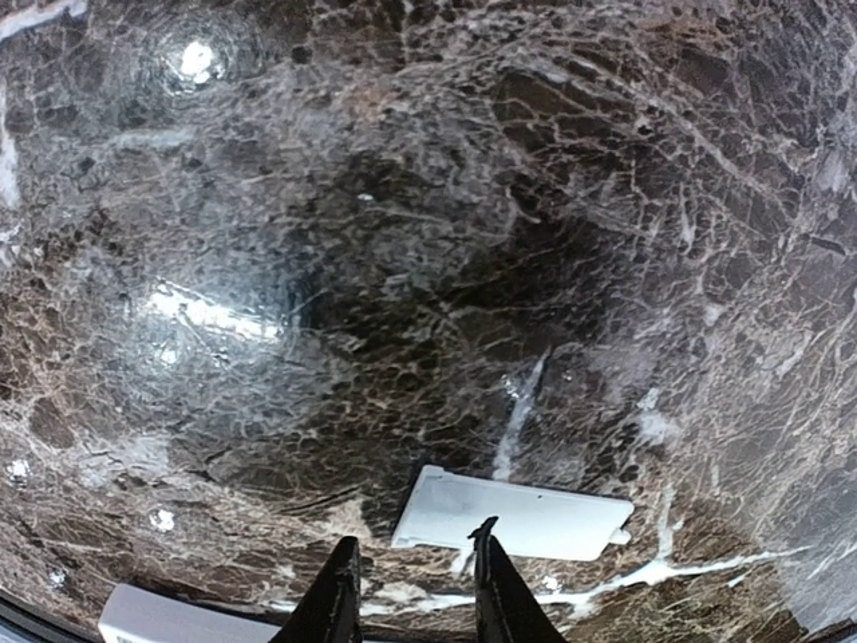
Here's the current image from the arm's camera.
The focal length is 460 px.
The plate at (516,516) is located 29 mm from the end effector's fingertips.
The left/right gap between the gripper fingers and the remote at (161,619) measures 81 mm left.
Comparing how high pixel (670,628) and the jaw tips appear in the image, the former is lower.
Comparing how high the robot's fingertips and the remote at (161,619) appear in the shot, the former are higher.
